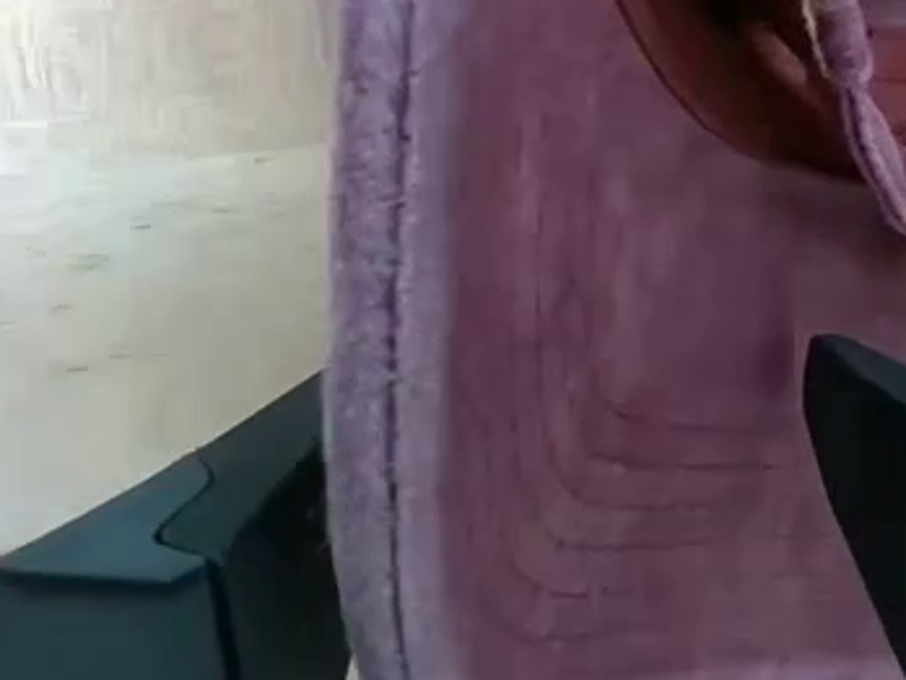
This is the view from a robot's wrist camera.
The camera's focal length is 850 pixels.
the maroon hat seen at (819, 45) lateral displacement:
Right by 1.8 cm
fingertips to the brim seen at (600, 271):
1.9 cm
